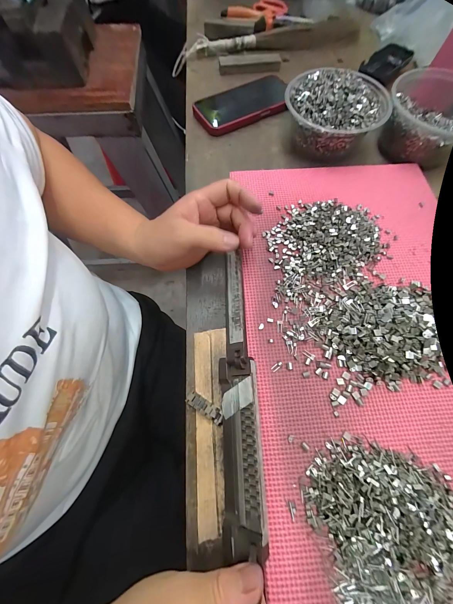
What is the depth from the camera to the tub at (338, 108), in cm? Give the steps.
Edges: (285, 104), (392, 104)
Actual size across the line of sight ≈ 15.3 cm
Apparent size = 392 - 285 = 107 px
Focal length ≈ 230 px
Distance from the camera = focal length × actual size / apparent size = 230 × 15.3 / 107 = 32.9 cm
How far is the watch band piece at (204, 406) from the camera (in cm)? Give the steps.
Edges: (187, 396), (222, 419)
Actual size across the line of sight ≈ 4.1 cm
Apparent size = √((222 - 187)² + (419 - 396)²) = 42 px
Distance from the camera = focal length × actual size / apparent size = 230 × 4.1 / 42 = 22.5 cm
